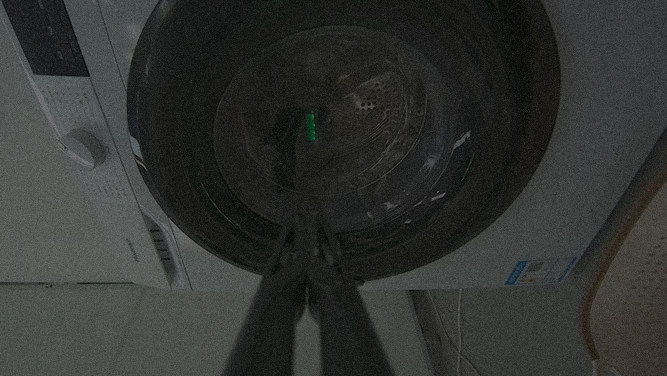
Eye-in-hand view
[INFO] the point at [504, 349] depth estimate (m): 0.898
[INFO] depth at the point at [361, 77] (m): 0.410
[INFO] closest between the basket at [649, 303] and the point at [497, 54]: point at [497, 54]
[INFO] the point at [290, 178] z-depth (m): 0.485
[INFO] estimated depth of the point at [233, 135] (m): 0.409
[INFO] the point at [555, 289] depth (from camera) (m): 0.720
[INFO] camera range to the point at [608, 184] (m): 0.535
